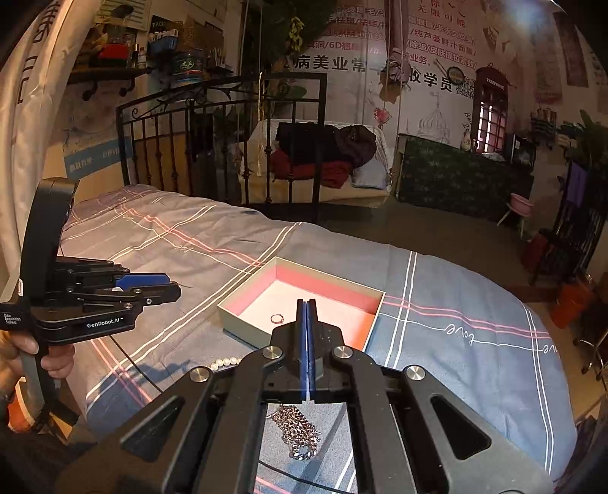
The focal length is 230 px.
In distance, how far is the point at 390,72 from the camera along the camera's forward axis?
175.5cm

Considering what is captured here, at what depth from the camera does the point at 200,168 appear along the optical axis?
1446mm

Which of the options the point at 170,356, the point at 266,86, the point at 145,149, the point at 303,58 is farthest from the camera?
the point at 303,58

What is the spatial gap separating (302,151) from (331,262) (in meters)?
1.383

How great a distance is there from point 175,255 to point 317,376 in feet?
1.704

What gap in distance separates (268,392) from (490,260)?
6.761 feet

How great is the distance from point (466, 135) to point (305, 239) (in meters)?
2.922

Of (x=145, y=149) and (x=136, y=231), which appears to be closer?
(x=136, y=231)

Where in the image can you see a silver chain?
(298, 431)

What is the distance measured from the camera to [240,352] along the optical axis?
0.288 metres

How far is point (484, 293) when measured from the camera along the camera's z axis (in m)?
0.386

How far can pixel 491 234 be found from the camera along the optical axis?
1.863m

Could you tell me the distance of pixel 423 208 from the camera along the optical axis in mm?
2313

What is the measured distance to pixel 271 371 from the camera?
73mm

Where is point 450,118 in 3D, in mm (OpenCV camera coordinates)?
(1799, -1546, 2125)

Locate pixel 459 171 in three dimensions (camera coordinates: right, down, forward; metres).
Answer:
(1.714, -0.805, 2.054)

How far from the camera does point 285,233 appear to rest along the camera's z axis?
1.900 feet
